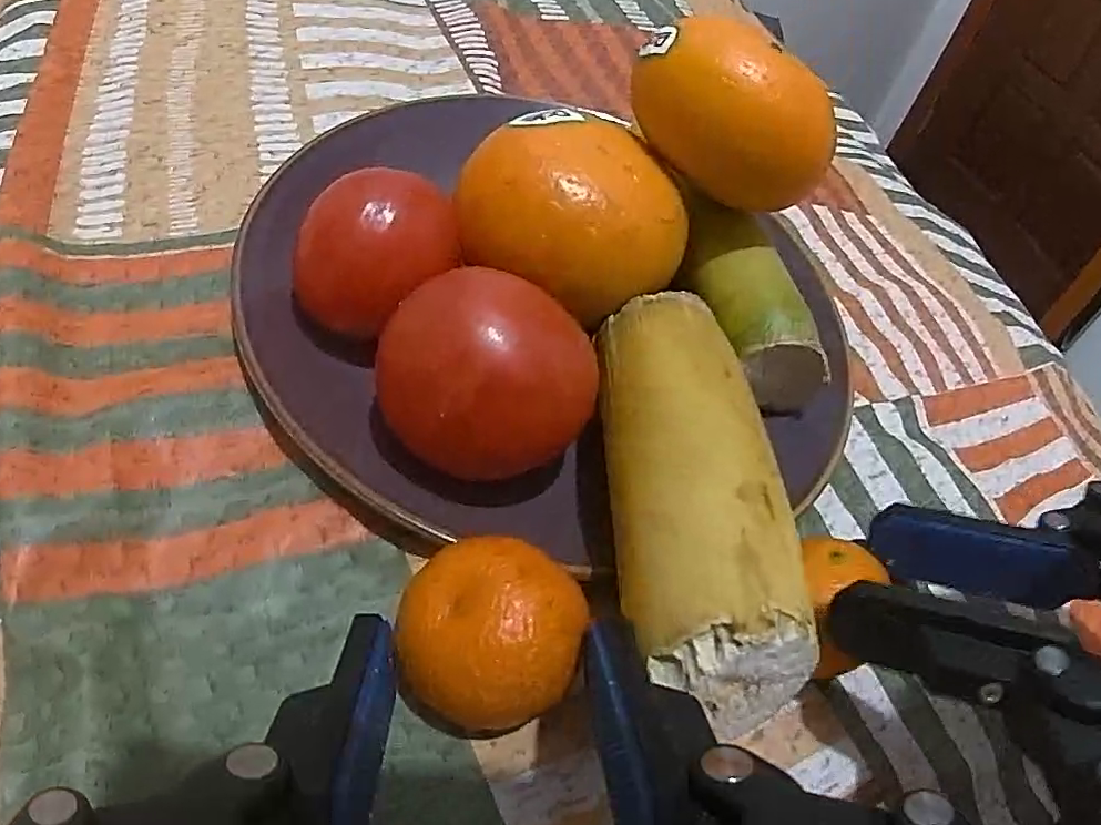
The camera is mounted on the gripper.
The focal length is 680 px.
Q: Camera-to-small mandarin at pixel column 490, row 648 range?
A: 4.5 inches
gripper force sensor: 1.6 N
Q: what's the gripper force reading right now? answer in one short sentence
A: the gripper force sensor reads 1.6 N.
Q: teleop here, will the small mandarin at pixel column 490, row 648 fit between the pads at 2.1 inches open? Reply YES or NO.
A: YES
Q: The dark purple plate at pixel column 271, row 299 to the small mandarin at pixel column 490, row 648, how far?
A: 4.5 inches
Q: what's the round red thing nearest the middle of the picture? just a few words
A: a red tomato
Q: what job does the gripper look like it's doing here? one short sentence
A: it seems to be picking up or placing a small orange citrus fruit next to a plate of produce.
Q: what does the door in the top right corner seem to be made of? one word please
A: wood
